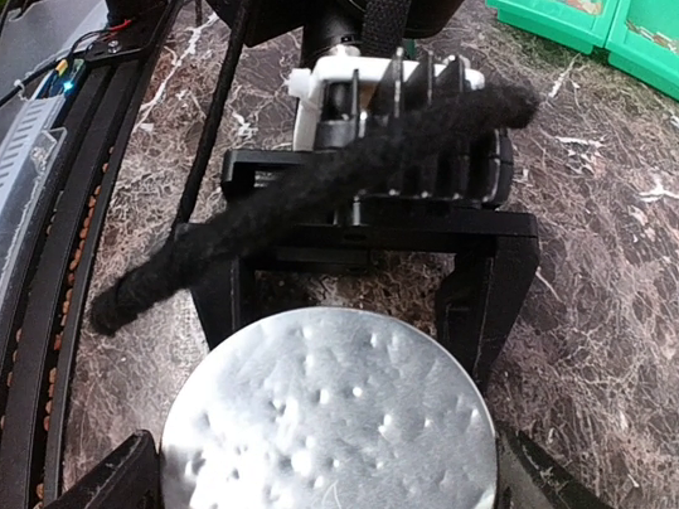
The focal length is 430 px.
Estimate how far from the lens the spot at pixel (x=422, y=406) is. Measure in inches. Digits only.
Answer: 3.9
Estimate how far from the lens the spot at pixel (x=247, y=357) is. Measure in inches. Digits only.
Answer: 4.1
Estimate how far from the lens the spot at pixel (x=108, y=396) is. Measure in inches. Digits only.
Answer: 6.7
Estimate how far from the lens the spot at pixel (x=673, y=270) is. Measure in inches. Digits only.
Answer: 8.2
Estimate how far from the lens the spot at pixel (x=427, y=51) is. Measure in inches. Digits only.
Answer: 13.0
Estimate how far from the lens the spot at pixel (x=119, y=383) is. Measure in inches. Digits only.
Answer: 6.9
